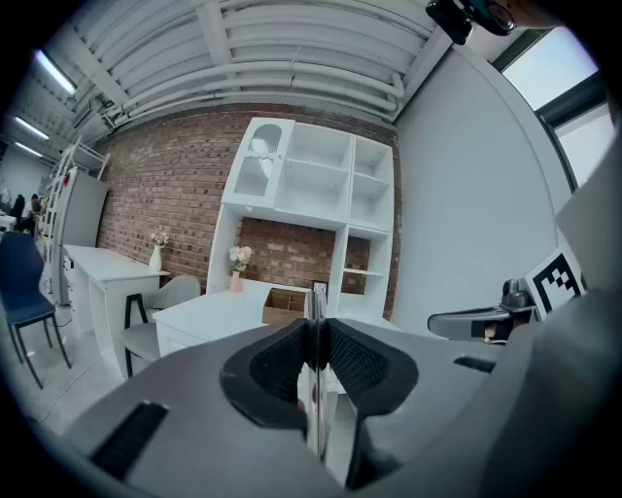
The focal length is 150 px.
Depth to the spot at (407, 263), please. I'd say 1043 mm.
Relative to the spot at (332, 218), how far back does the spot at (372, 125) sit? That's about 454 mm.
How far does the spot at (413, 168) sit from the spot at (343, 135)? Straight line: 694 mm.
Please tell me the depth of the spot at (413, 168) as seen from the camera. It's about 1043 mm away.
